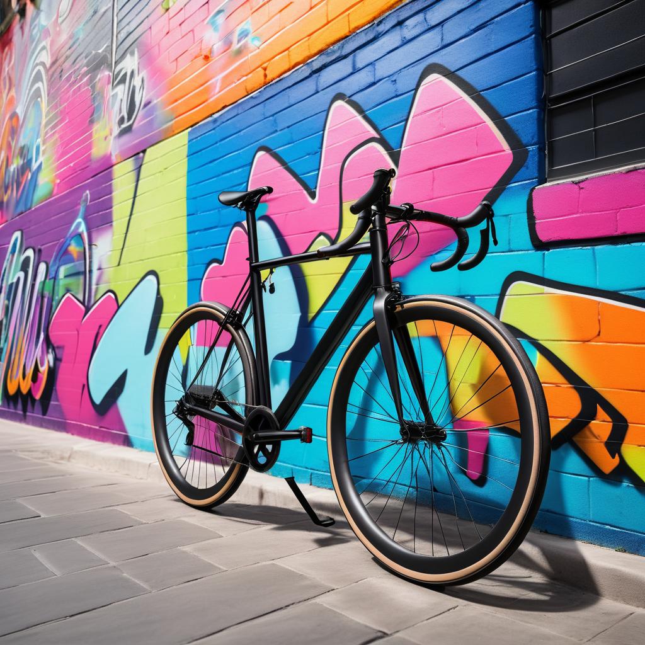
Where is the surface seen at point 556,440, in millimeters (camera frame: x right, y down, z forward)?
(872, 440, 2217)

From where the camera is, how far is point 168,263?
4.43m

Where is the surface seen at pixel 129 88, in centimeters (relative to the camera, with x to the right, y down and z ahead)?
(-168, -203, 518)

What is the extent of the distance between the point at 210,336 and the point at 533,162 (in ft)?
6.32

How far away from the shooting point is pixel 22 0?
7758 millimetres

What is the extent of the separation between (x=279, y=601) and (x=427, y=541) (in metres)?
0.73

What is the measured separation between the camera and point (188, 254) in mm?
4223

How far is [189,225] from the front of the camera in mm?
4223

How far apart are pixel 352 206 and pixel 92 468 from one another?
316cm

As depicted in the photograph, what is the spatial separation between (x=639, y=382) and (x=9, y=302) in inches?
288

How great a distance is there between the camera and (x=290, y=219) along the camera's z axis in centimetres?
342

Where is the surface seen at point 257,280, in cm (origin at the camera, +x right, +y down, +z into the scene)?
(-31, -20, 284)

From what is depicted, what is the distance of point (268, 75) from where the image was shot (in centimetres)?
368

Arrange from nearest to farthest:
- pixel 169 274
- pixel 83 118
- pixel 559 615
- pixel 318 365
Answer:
pixel 559 615 → pixel 318 365 → pixel 169 274 → pixel 83 118

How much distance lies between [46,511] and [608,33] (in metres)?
3.31

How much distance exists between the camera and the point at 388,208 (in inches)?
84.4

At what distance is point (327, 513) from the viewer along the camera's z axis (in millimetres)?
2809

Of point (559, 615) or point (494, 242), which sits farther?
point (494, 242)

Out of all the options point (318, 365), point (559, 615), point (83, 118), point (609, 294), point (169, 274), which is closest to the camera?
point (559, 615)

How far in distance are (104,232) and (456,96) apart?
374cm

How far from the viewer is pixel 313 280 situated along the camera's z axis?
3.24 m

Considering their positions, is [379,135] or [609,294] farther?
[379,135]

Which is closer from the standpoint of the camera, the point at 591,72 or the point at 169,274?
the point at 591,72
